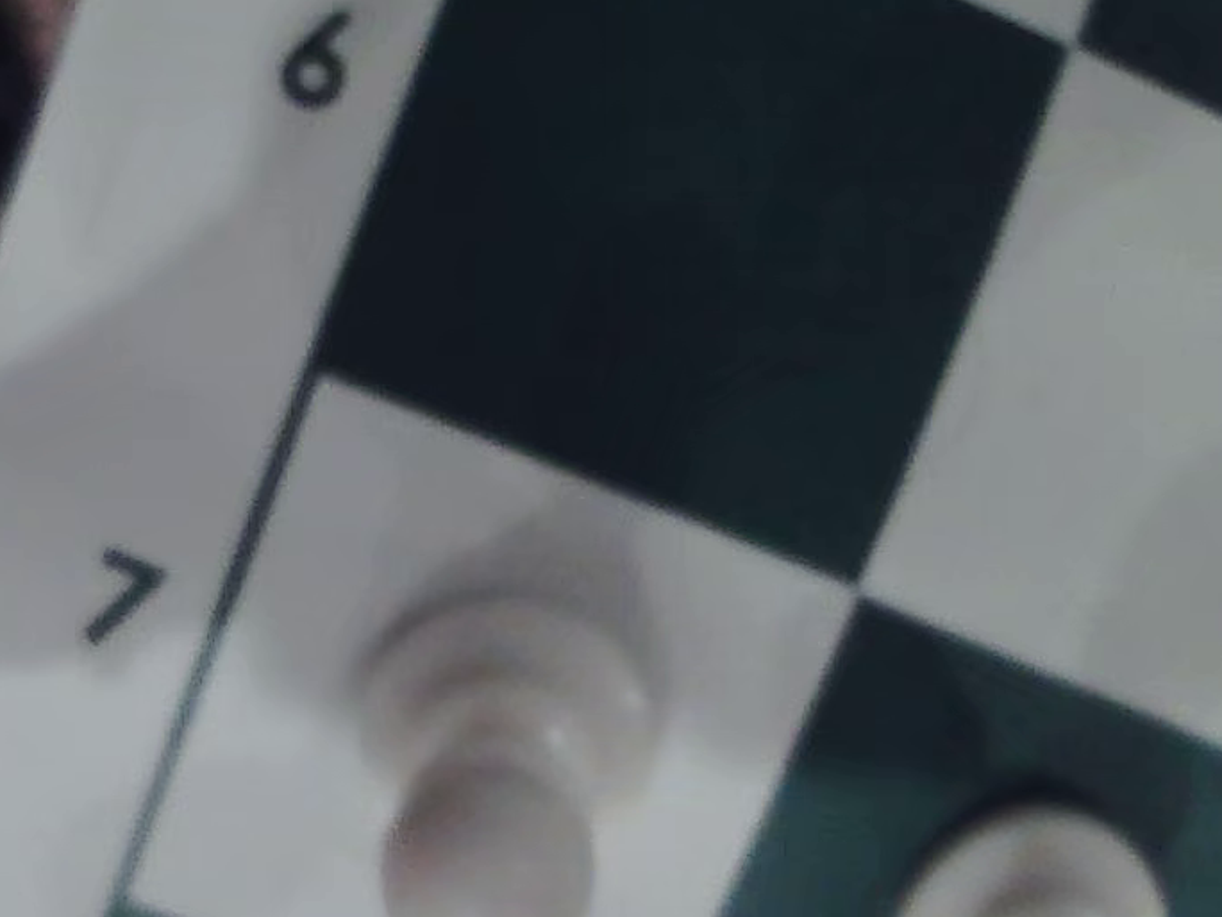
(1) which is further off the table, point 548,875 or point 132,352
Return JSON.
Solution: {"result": "point 548,875"}
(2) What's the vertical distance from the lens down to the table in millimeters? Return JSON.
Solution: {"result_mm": 136}
